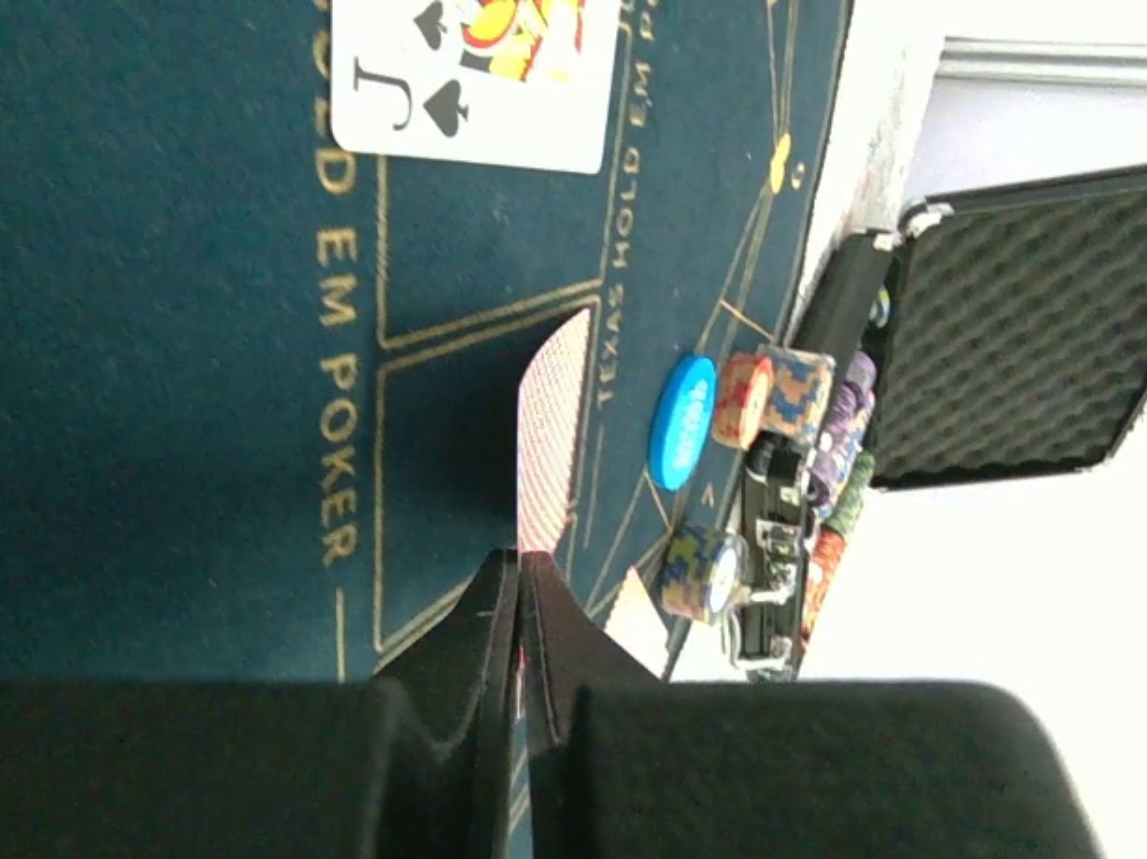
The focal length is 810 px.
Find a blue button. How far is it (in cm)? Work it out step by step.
Position in the image: (680, 424)
Opposite edges: (669, 490), (693, 356)
Size in the image = √((693 - 669)² + (490 - 356)²) = 136 px
Actual size ≈ 4.9 cm
Distance from the camera = focal length · actual size / size in the image = 810 · 4.9 / 136 = 29.2 cm
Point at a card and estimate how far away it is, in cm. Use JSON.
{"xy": [473, 79], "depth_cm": 13.8}
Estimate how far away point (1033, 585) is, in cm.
76.4
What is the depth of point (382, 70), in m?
0.119
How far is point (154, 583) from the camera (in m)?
0.108
